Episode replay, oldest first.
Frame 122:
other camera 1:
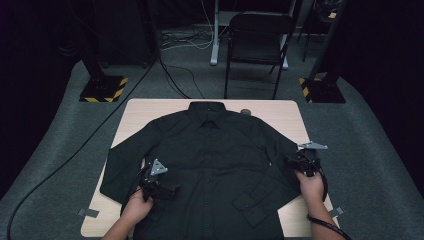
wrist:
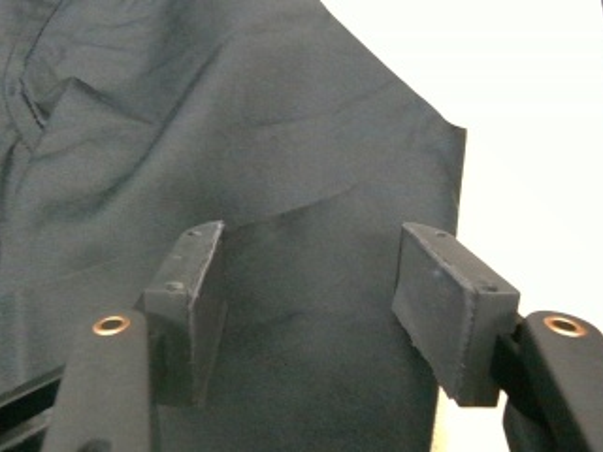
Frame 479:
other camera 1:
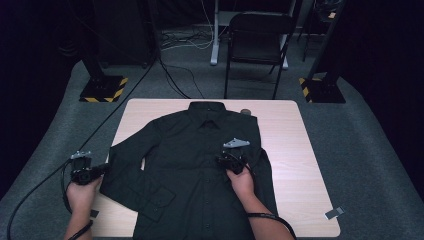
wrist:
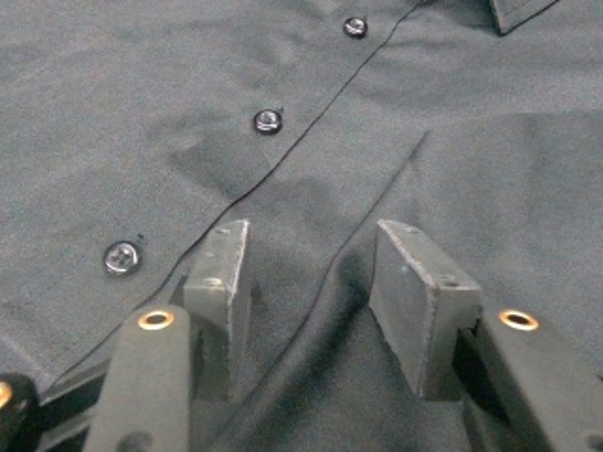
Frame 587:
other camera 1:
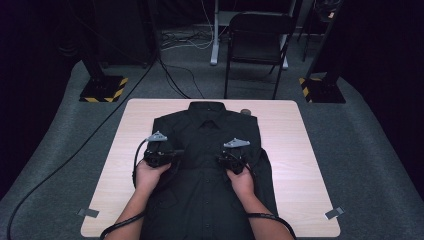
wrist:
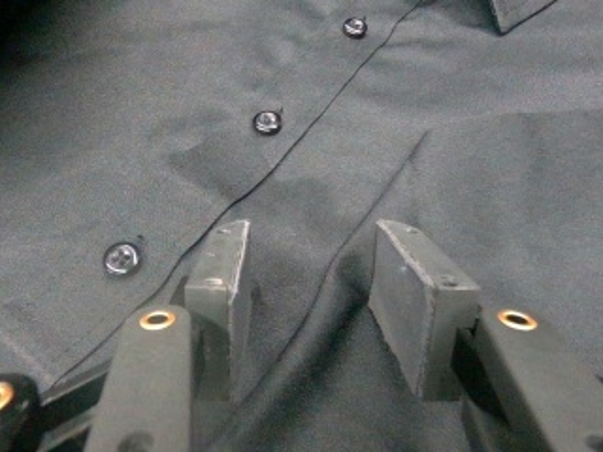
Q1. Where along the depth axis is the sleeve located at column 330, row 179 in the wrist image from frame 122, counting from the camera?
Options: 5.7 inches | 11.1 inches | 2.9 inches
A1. 5.7 inches

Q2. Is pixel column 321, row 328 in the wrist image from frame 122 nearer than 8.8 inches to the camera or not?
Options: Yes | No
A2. Yes

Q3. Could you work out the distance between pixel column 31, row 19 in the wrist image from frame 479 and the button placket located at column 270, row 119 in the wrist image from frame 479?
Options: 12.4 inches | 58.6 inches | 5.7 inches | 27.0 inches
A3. 5.7 inches

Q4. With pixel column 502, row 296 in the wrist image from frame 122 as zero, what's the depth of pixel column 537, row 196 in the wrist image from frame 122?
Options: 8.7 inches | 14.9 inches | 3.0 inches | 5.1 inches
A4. 3.0 inches

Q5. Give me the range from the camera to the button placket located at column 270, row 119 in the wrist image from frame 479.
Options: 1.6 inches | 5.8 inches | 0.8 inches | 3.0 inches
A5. 5.8 inches

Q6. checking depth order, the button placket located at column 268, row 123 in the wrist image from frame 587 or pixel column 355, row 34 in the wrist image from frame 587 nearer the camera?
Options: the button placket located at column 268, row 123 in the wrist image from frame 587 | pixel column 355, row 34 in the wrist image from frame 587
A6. the button placket located at column 268, row 123 in the wrist image from frame 587

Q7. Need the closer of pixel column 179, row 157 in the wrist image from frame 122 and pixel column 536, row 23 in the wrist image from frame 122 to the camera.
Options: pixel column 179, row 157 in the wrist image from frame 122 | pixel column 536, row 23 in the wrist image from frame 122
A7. pixel column 179, row 157 in the wrist image from frame 122

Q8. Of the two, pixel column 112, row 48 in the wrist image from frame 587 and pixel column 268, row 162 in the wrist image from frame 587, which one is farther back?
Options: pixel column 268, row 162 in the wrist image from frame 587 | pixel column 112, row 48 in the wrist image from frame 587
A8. pixel column 112, row 48 in the wrist image from frame 587

